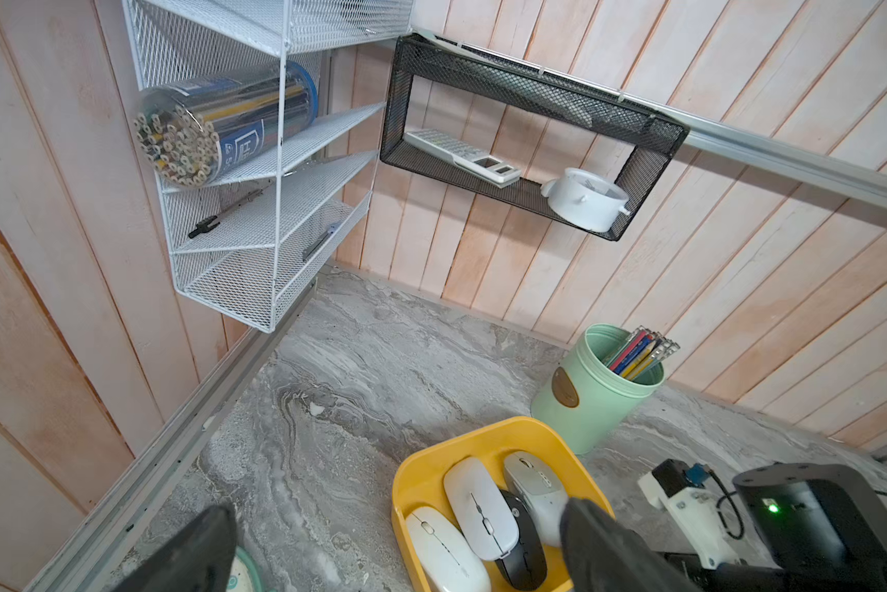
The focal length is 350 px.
Relative to where the gripper currently aims, the black mouse seen at column 522, row 566 lies 133 millimetres right and 302 millimetres down.
Laterally, the white mouse seen at column 481, row 511 lies away from the gripper tips by 89 millimetres right.
From the fingertips, the distance to the storage box seen at column 519, row 433 comes to 410 millimetres.
The axial distance from the jaws to the white mouse seen at column 481, row 511 is 182 millimetres.
